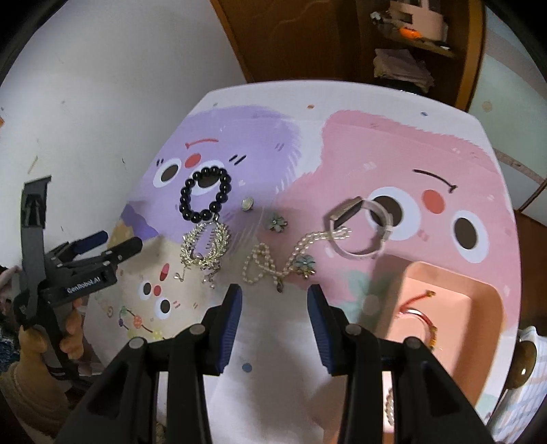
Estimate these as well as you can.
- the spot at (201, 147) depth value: 33.9 centimetres
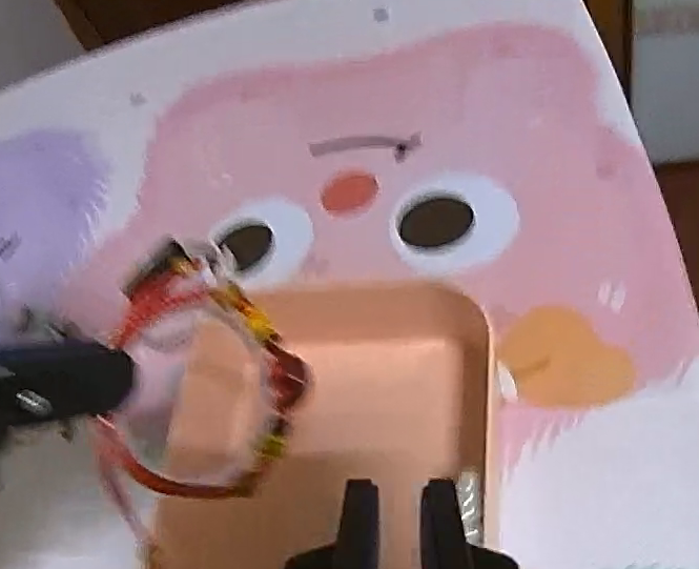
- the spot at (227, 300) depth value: 17.7 centimetres
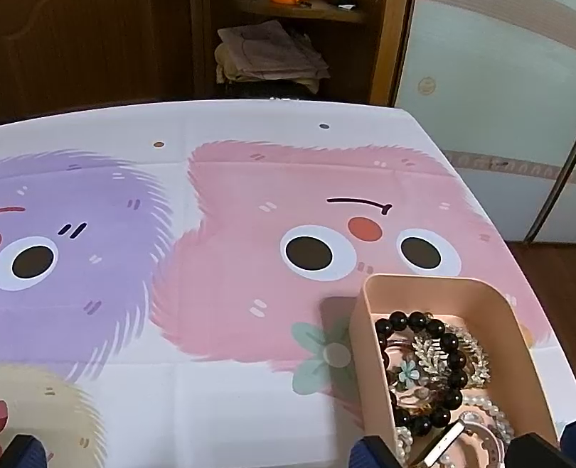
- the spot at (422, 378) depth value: 29.8 centimetres
